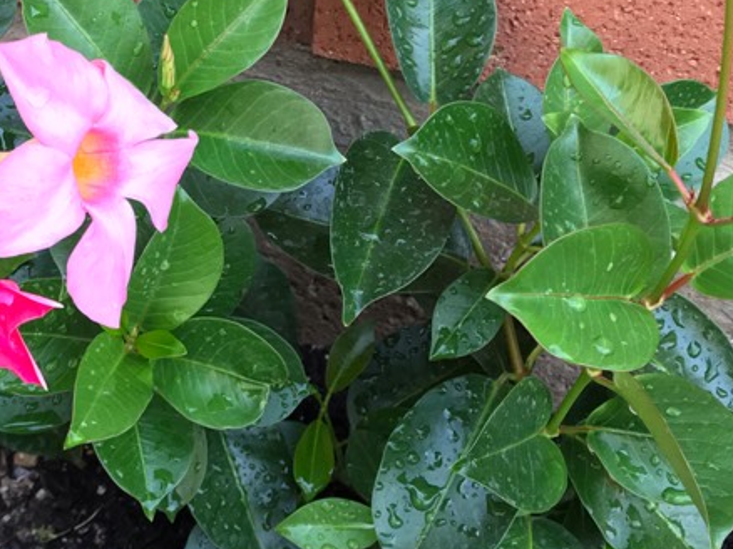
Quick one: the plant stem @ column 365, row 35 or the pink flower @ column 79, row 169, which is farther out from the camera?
plant stem

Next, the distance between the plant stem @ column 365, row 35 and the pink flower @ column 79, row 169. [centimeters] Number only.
15.2

